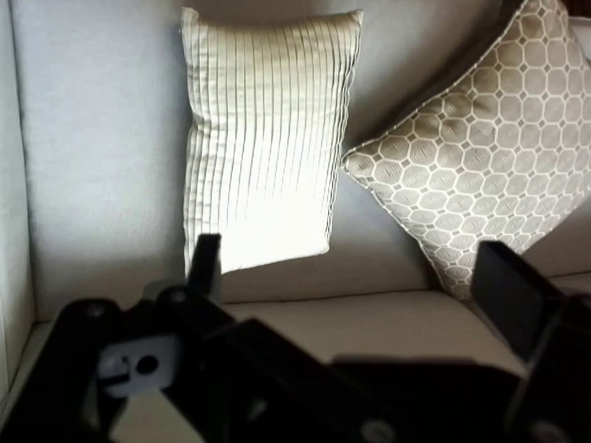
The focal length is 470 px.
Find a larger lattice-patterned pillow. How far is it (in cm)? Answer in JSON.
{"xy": [504, 146], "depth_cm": 80.1}
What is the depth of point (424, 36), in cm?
88.0
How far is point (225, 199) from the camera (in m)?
0.712
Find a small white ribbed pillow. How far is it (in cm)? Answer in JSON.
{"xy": [266, 140], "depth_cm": 69.0}
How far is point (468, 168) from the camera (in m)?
0.798
